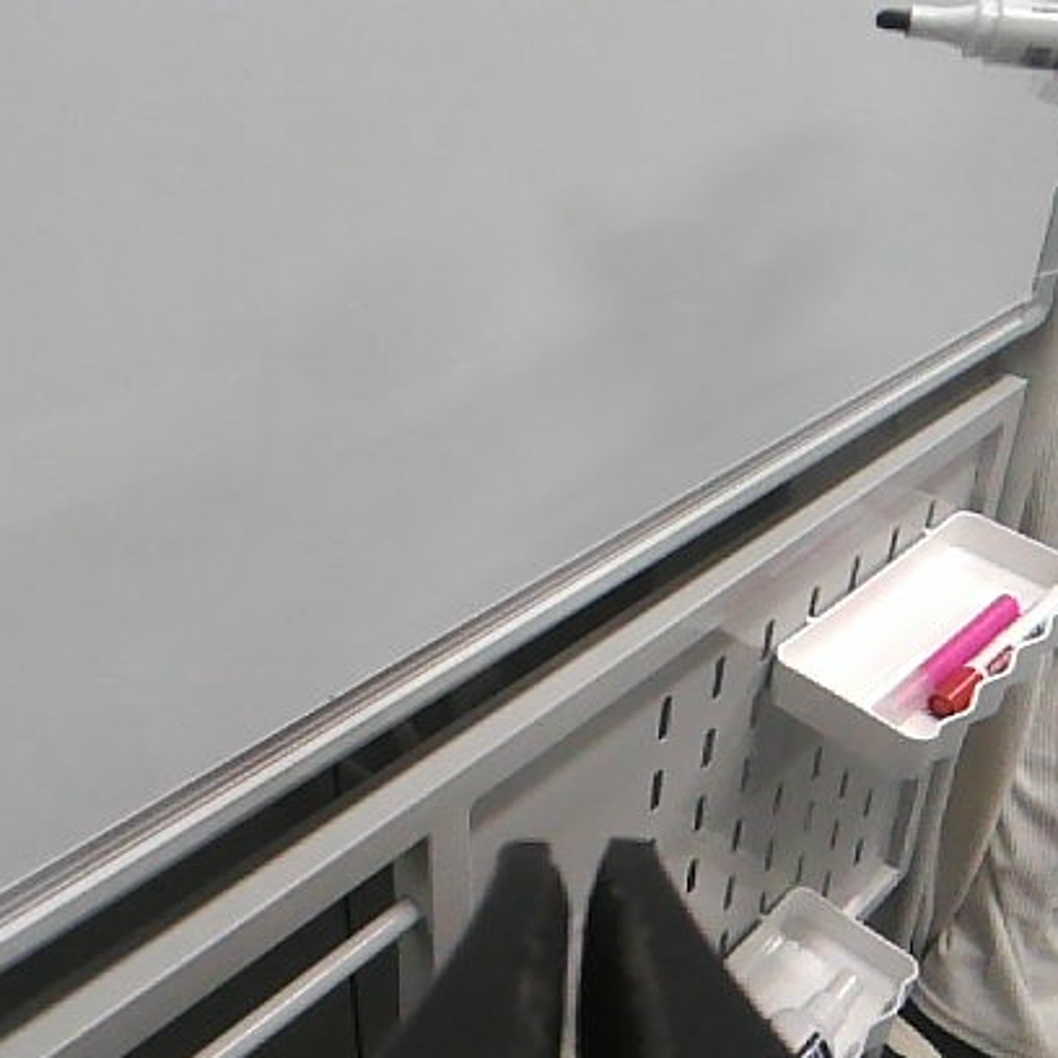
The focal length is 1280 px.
Can you estimate how wide the white tray @ (x=844, y=680) actually is? A rough figure will do. approximately 95 millimeters
